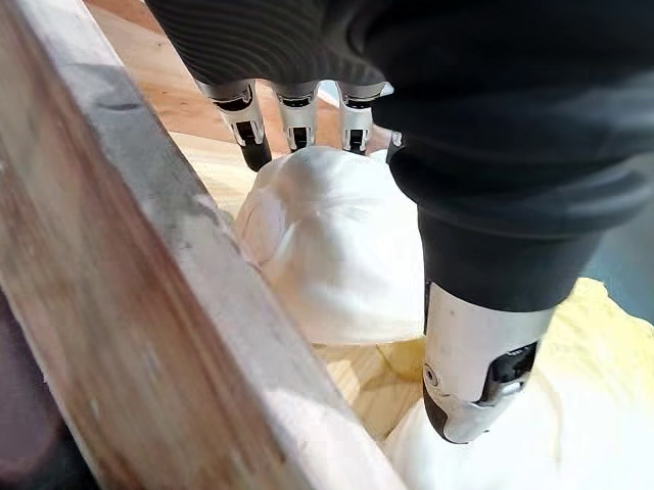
How far from the camera would you say the surface at (527, 294) is? I need it in meters.
Looking through the camera, the surface at (527, 294) is about 0.063 m away.
In three-dimensional space, how far apart are the surface at (63, 245) and the surface at (29, 113)? I need it in meters.
The surface at (29, 113) lies at a distance from the surface at (63, 245) of about 0.027 m.
Give me the range from the camera to the surface at (509, 327). I need it in meters.
The surface at (509, 327) lies at roughly 0.065 m from the camera.
